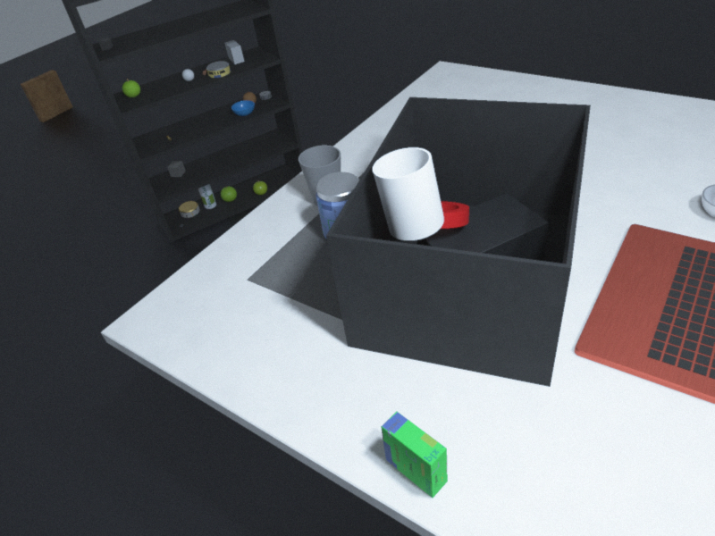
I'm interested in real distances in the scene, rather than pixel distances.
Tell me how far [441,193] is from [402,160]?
0.299m

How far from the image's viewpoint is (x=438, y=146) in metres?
1.048

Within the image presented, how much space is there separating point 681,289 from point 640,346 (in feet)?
0.464

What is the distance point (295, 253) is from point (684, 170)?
780 mm

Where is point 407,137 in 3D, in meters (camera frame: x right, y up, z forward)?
(0.090, 0.233, 1.013)

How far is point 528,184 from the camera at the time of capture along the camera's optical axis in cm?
103.7

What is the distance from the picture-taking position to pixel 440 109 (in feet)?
3.273

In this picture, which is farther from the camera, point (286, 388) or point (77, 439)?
point (77, 439)

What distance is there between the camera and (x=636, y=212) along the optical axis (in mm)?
1042

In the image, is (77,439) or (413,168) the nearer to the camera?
(413,168)

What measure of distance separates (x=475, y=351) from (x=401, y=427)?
0.174 metres

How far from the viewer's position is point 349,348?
34.55 inches

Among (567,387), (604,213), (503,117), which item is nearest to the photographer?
(567,387)

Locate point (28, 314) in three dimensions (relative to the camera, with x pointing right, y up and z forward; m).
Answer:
(-1.246, -0.174, 2.152)

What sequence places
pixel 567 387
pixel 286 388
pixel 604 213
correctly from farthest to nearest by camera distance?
1. pixel 604 213
2. pixel 286 388
3. pixel 567 387

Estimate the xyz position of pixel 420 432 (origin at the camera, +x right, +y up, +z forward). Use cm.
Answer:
(7.4, -19.3, 66.6)

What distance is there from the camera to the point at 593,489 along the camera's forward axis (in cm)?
67.2

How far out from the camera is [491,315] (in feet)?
2.398

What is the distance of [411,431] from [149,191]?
1.848 metres

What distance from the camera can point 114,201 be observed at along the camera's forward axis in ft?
8.815

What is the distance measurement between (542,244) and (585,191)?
0.236 metres

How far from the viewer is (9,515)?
1538 millimetres
